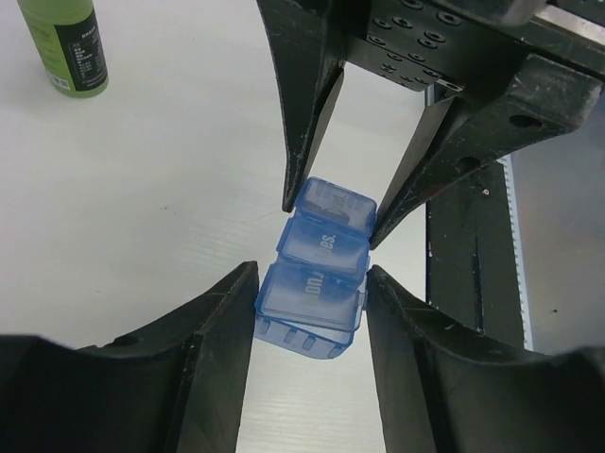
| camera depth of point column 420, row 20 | 98mm |
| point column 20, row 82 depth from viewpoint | 332mm |
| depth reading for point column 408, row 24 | 105mm |
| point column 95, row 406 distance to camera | 44mm |
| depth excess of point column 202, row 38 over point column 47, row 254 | 130mm |
